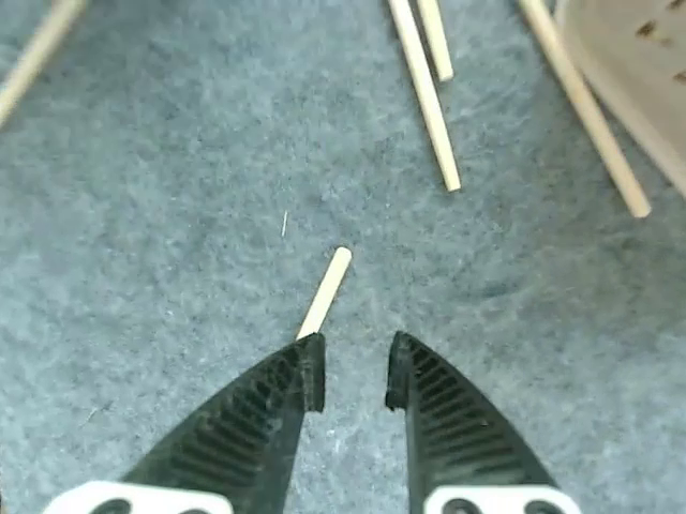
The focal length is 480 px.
- For the spot at pixel <23, 441> and the spot at pixel <210, 493>, which is farther from the camera?
= spot at pixel <23, 441>
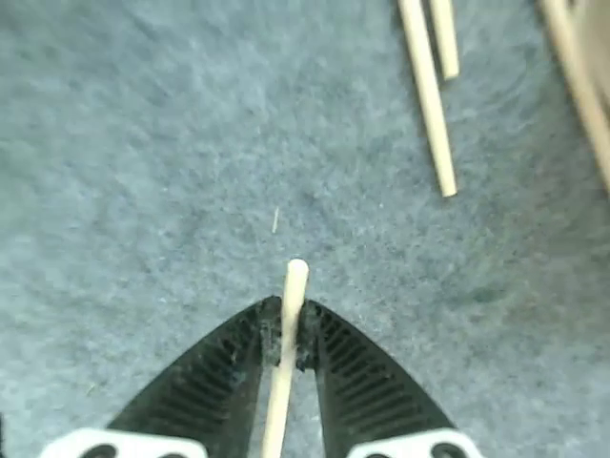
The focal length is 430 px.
- For the spot at pixel <22, 416> and the spot at pixel <169, 119>, which is farther from the camera?
= spot at pixel <22, 416>
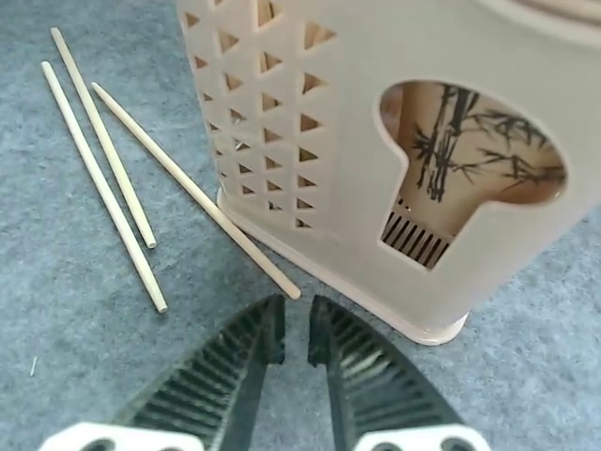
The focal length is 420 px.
- For the spot at pixel <52, 143> and the spot at pixel <487, 165>, which is farther from the camera?
= spot at pixel <52, 143>
